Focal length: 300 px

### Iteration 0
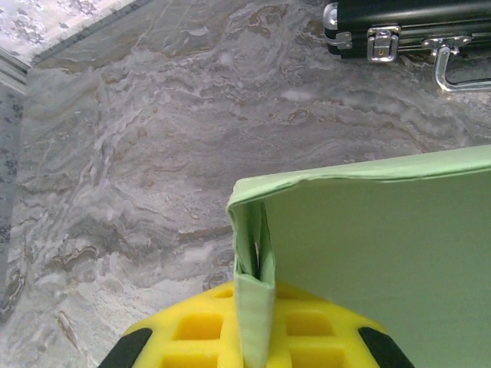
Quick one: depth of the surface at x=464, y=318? 13.9 cm
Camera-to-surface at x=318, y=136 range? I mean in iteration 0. 30.0 cm
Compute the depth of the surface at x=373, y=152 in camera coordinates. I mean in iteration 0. 27.6 cm

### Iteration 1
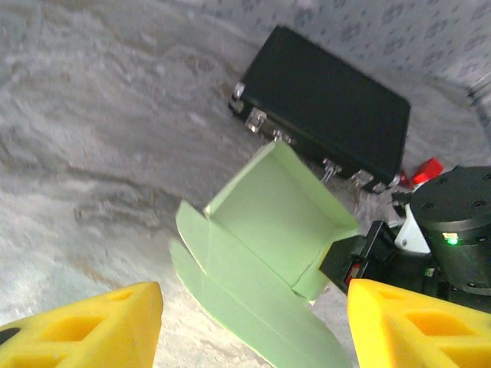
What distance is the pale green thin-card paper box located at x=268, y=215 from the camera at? 33.9 cm

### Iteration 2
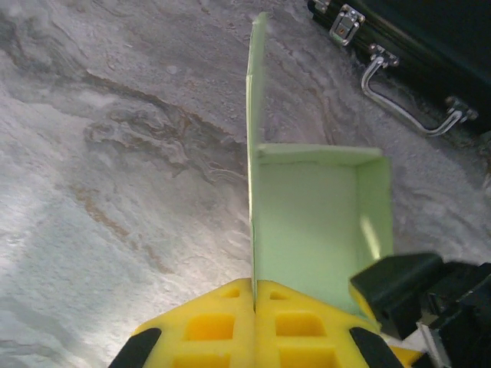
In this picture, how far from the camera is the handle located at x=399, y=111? 31.7 cm

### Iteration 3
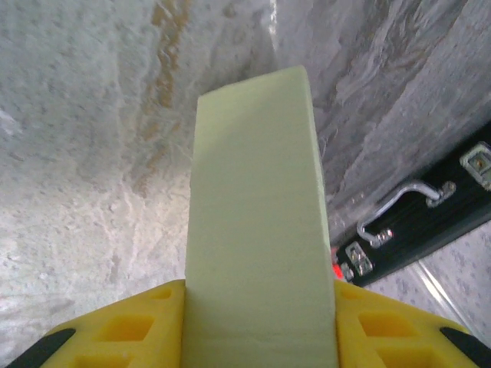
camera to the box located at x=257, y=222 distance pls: 8.1 cm

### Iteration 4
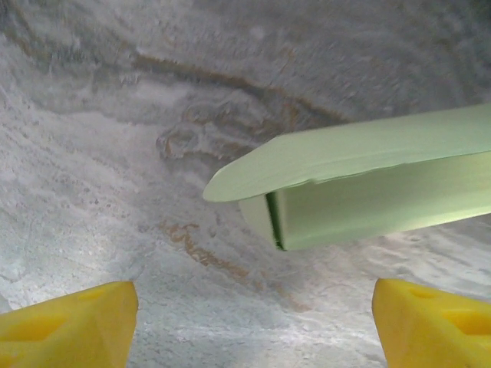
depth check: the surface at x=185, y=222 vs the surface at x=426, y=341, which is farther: the surface at x=185, y=222
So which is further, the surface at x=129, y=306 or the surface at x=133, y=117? the surface at x=133, y=117
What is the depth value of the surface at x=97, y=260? 20.3 cm
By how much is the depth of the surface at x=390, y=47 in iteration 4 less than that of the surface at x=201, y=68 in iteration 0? 15.1 cm
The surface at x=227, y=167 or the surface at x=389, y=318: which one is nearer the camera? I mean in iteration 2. the surface at x=389, y=318
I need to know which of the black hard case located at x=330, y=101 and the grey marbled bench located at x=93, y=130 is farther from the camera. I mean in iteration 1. the black hard case
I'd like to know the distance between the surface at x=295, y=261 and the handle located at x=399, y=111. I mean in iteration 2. 19.7 cm
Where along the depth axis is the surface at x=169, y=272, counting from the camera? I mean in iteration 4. 20.9 cm
